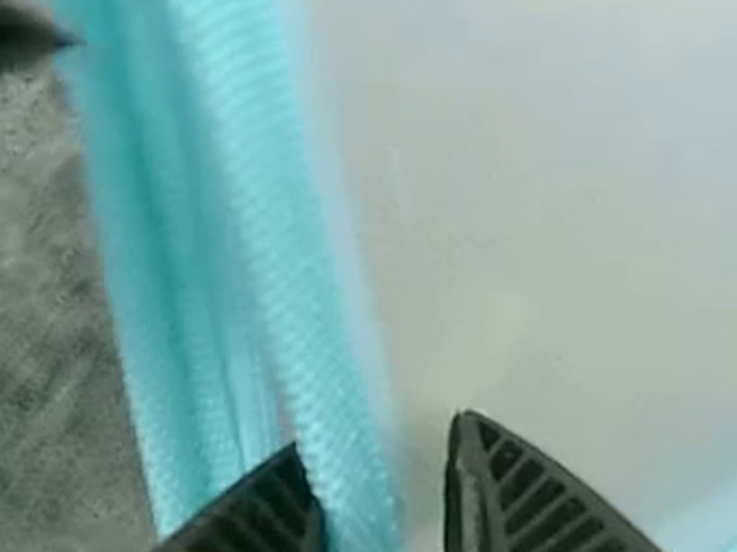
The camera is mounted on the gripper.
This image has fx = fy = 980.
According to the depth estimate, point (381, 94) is 132 millimetres from the camera.
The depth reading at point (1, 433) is 208 millimetres.
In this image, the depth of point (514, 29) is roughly 144 millimetres.
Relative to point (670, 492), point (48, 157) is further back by 40 millimetres.
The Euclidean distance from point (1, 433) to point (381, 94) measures 120 millimetres.
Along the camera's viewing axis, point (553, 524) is 104 millimetres out.
